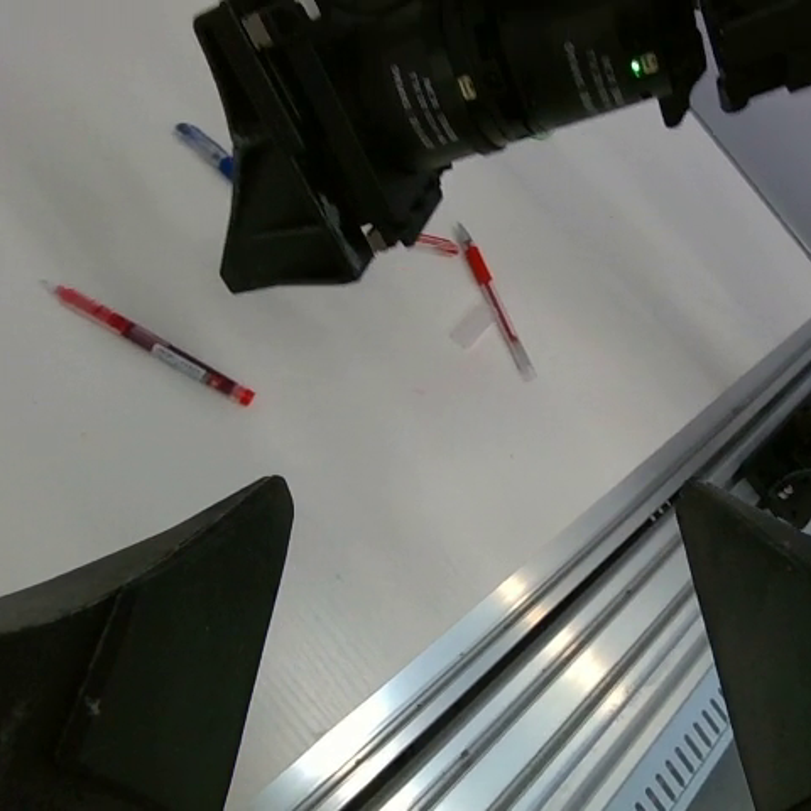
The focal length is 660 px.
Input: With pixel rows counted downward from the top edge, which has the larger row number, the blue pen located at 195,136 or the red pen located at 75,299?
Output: the red pen
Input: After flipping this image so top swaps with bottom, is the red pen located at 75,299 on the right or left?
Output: left
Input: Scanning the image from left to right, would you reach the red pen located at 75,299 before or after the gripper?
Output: before
